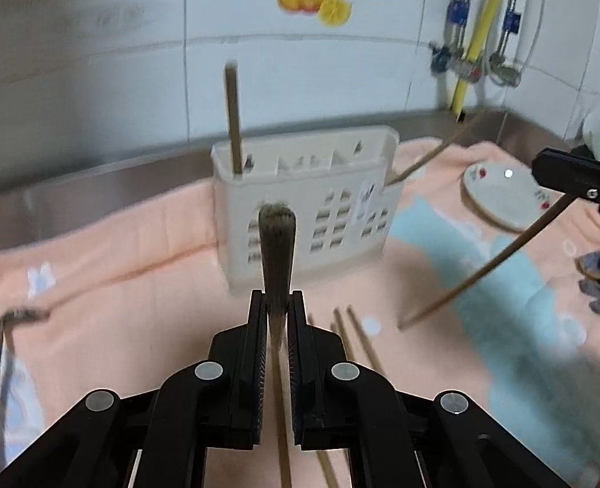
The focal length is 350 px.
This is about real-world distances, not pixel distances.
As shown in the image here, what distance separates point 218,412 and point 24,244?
366 mm

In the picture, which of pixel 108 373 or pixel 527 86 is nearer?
pixel 108 373

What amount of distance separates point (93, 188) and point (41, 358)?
0.180m

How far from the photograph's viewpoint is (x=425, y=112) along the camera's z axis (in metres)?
0.519

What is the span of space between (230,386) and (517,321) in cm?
39.8

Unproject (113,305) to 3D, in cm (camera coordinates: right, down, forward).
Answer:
(-18.5, 6.5, 31.6)

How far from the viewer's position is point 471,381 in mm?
301

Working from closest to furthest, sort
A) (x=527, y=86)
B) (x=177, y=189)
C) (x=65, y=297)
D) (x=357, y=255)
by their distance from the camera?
(x=65, y=297), (x=177, y=189), (x=357, y=255), (x=527, y=86)

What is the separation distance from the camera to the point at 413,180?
54.9 centimetres

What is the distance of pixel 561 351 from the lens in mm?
322

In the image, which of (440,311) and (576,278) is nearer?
(440,311)

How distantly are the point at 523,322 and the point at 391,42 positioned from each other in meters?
0.396

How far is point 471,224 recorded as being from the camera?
49.3 centimetres

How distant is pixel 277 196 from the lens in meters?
0.285

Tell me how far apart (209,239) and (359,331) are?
191mm

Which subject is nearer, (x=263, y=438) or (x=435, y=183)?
(x=263, y=438)

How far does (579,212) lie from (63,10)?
0.768m

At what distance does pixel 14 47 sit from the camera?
0.202 meters

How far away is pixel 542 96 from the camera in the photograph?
21.58 inches

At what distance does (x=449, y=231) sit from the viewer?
0.478 meters

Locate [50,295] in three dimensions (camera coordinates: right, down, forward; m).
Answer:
(-0.254, 0.060, 0.295)

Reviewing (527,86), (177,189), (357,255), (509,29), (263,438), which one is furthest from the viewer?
(527,86)

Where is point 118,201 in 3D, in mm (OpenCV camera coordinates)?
(-190, -42, 334)
